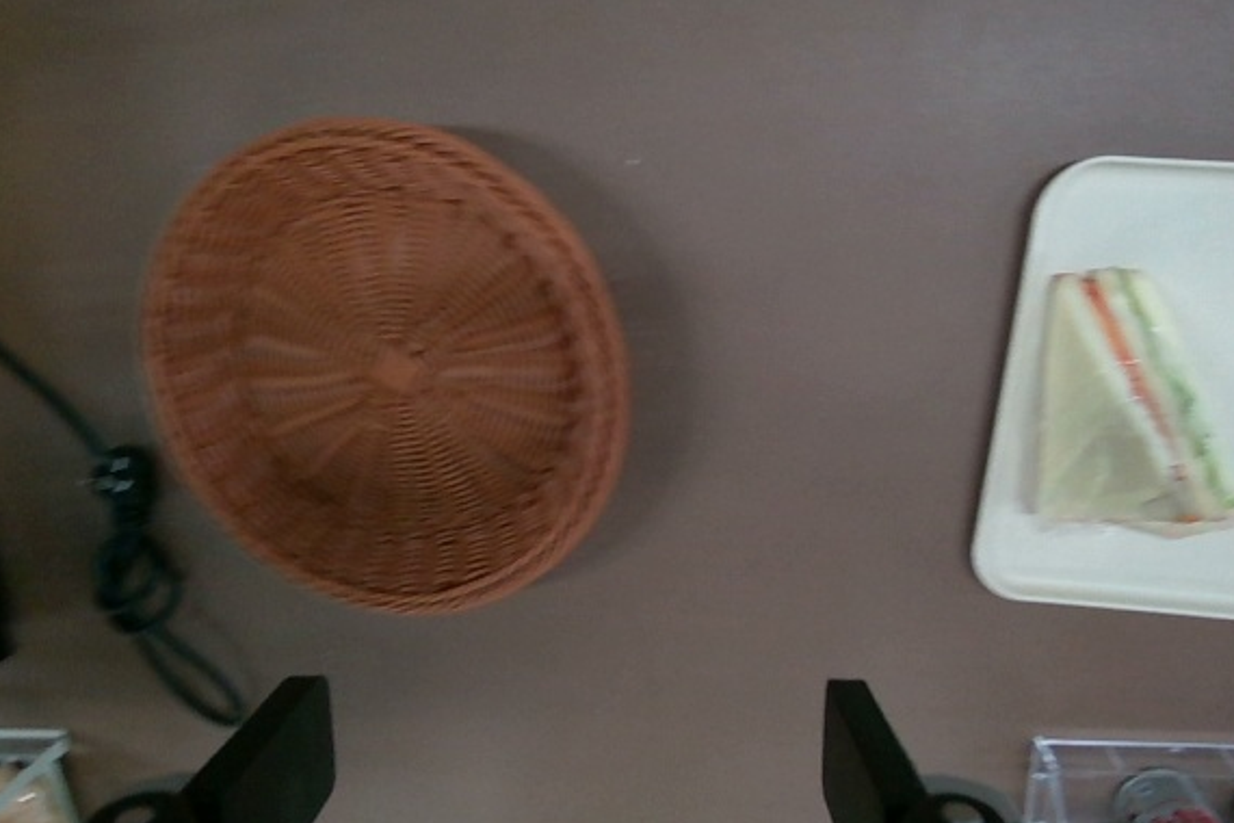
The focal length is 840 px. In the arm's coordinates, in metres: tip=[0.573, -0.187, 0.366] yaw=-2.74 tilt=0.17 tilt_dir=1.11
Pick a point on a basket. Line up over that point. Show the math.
Basket: pixel (388, 356)
Going straight down, the gripper lands at: (699, 347)
Offset right in the picture ≈ -0.189 m
Offset up in the picture ≈ -0.005 m
Picture right, in the arm's axes = (cos(yaw), sin(yaw)) = (cos(-2.74), sin(-2.74)) = (-0.920, -0.391)
Picture up, in the arm's axes = (-sin(yaw), cos(yaw)) = (0.391, -0.920)
Move = offset right * picture right + offset up * picture up = -0.189 * (-0.920, -0.391) + (-0.005) * (0.391, -0.920) = (0.172, 0.078) m
Goal = tip + move = (0.573, -0.187) + (0.172, 0.078) = (0.745, -0.109) m
Distance to move = sqrt(0.172^2 + 0.078^2) = 0.189 m
Already lined up (within 0.02 m)? 0.189 >= 0.02, so no
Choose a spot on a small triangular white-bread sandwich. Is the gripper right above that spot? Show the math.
Small triangular white-bread sandwich: pixel (1129, 453)
Going straight down, the gripper lands at: (699, 347)
Offset right in the picture ≈ 0.222 m
Offset up in the picture ≈ -0.037 m
Picture right, in the arm's axes = (cos(yaw), sin(yaw)) = (cos(-2.74), sin(-2.74)) = (-0.920, -0.391)
Picture up, in the arm's axes = (-sin(yaw), cos(yaw)) = (0.391, -0.920)
Move = offset right * picture right + offset up * picture up = 0.222 * (-0.920, -0.391) + (-0.037) * (0.391, -0.920) = (-0.219, -0.053) m
Goal = tip + move = (0.573, -0.187) + (-0.219, -0.053) = (0.354, -0.240) m
Distance to move = sqrt((-0.219)^2 + (-0.053)^2) = 0.225 m
Lined up (within 0.02 m)? 0.225 >= 0.02, so no
